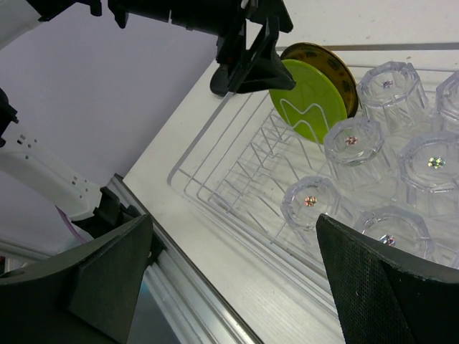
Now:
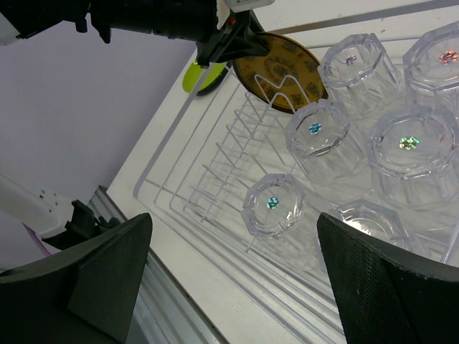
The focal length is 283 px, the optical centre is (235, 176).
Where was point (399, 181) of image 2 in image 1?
[425, 194]
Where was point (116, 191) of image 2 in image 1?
[135, 179]
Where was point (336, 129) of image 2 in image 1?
[371, 144]
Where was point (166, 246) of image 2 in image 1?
[188, 235]
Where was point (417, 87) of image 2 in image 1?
[446, 115]
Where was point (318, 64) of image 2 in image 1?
[355, 84]
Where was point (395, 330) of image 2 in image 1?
on the gripper
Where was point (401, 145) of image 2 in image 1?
[430, 164]
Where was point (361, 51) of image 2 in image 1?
[398, 77]
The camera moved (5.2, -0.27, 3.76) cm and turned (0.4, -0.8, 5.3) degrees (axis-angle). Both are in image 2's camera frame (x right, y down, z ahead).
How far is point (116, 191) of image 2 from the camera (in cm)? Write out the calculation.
Match in image 1: (135, 179)
Lens distortion: small
With the camera's turn undone = (135, 179) rotated by (-0.4, 0.8, -5.3) degrees = (140, 190)
Parallax in x = 140 - 116 = 24 px
Pixels from centre = 140 - 235 = -95 px
Depth = (focal length * move right - pixels from centre * move ahead) / parallax = (283 * 5.2 - (-95) * 3.76) / 24 = (1471.6 - (-357.2)) / 24 = 1828.8 / 24 = 76.2 cm
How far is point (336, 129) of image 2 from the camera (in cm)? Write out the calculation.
Match in image 1: (371, 144)
Lens distortion: small
With the camera's turn undone = (371, 144) rotated by (-0.4, 0.8, -5.3) degrees = (372, 133)
Parallax in x = 372 - 336 = 36 px
Pixels from centre = 372 - 235 = 137 px
Depth = (focal length * move right - pixels from centre * move ahead) / parallax = (283 * 5.2 - 137 * 3.76) / 36 = (1471.6 - 515.12) / 36 = 956.48 / 36 = 26.6 cm
